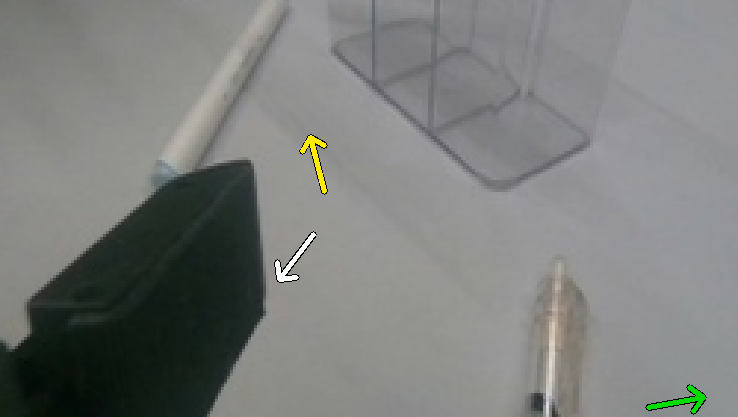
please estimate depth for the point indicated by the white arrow 8.8 inches.
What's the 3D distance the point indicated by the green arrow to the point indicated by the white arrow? 5.4 inches.
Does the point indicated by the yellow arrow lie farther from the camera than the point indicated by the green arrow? Yes.
